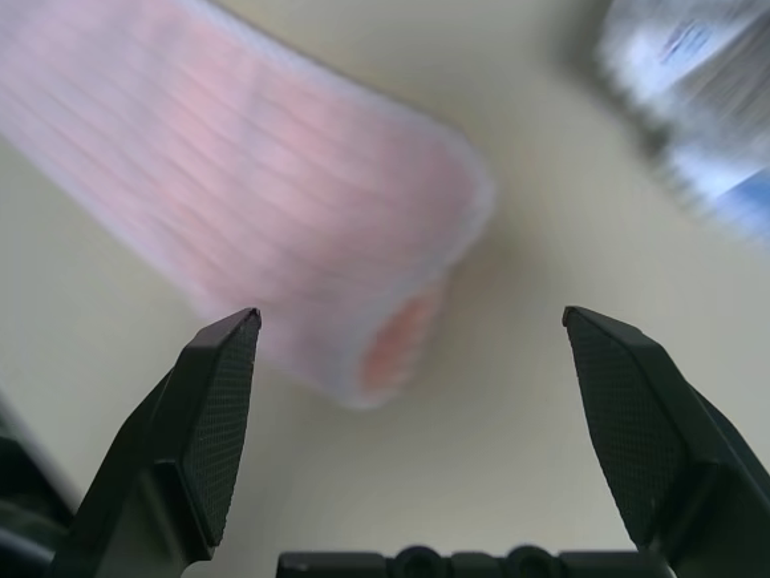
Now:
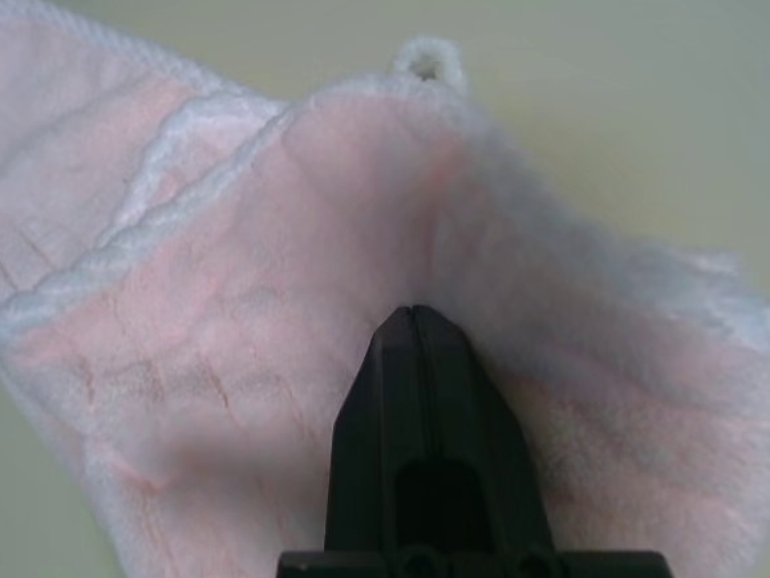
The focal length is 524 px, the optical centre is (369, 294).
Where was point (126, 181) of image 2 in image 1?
out of view
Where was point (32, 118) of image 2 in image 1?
out of view
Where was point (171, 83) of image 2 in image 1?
out of view
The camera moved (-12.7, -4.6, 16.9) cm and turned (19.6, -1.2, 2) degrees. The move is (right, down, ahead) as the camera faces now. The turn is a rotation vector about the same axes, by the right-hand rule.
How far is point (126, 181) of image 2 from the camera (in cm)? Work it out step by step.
Same point in image 1: out of view, so can't triangulate
Depth: about 17.4 cm
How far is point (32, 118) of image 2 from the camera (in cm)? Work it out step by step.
Same point in image 1: out of view, so can't triangulate
Depth: about 20.0 cm
